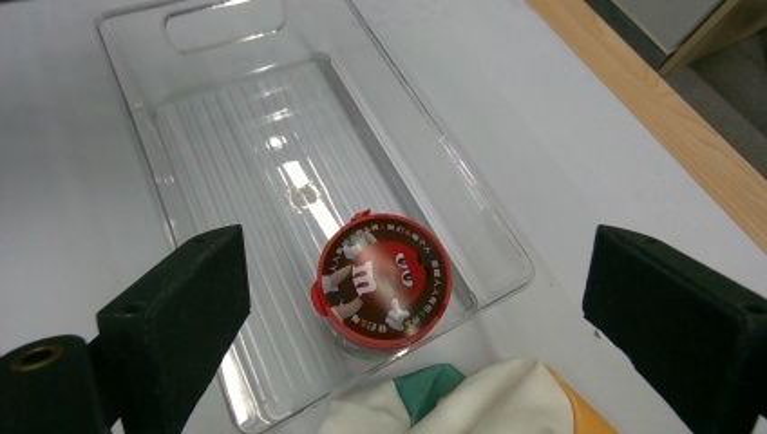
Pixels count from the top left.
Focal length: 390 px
The span of the round candy container near (382,288) from edge to edge is 64 mm.
